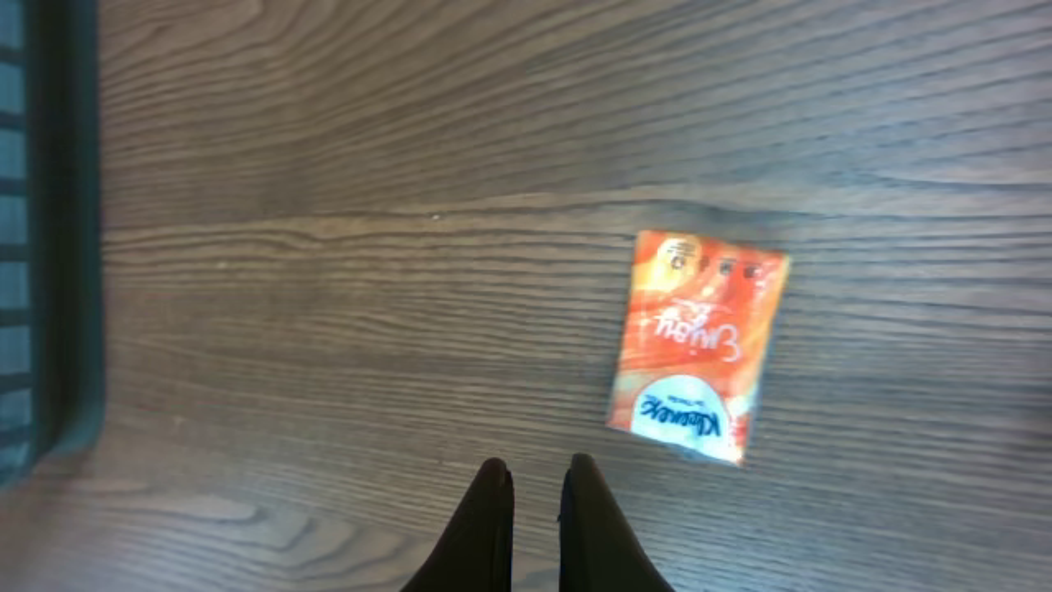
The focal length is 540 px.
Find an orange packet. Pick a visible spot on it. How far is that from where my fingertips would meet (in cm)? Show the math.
Where the fingertips would meet: pixel (522, 486), depth: about 9.5 cm
Orange packet: pixel (707, 282), depth: about 18.7 cm
Ahead = object depth - fingertip depth = 18.7 - 9.5 = 9.2 cm
Right of the fingertips: about 6.4 cm
Down from the fingertips: about -3.9 cm
Distance = sqrt(ahead^2 + right^2 + down^2) = sqrt(9.2^2 + 6.4^2 + (-3.9)^2) = 11.9 cm
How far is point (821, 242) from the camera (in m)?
0.19
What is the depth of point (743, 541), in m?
0.21
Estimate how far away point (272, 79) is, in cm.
29.0
